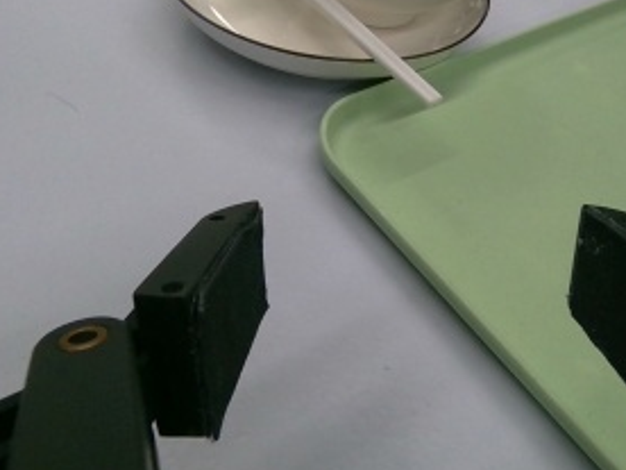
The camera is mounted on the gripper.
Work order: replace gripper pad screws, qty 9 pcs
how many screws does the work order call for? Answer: 9 pcs
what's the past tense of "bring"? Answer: It's "brought".
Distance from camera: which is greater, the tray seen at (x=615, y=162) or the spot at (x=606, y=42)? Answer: the spot at (x=606, y=42)
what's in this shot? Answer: Black gripper jaws over a pale surface, with a light green tray on the right and a cream dish holding a white stick at the top.
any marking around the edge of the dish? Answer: Yes, a thin dark line runs along its rim.
